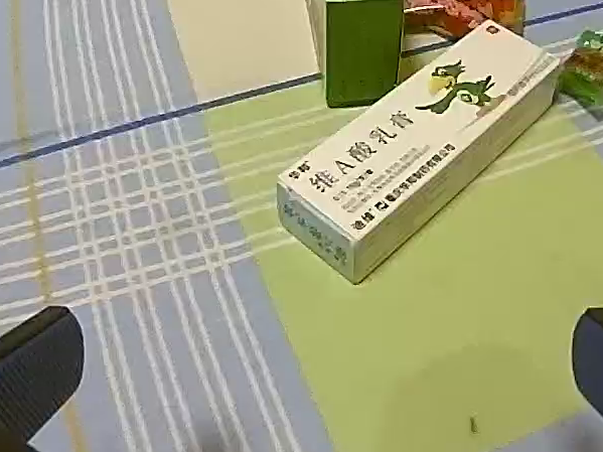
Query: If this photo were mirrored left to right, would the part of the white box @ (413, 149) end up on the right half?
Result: no
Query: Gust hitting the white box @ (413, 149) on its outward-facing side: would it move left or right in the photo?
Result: left
